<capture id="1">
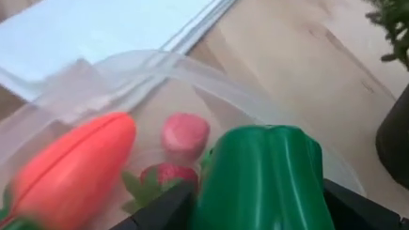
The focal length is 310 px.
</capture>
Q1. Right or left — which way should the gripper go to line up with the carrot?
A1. left

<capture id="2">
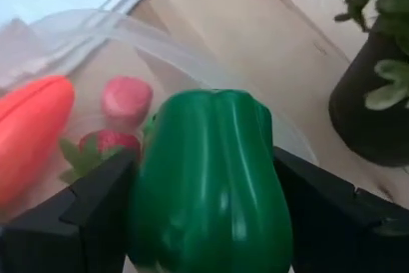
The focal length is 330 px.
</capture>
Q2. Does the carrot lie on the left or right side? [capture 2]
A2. left

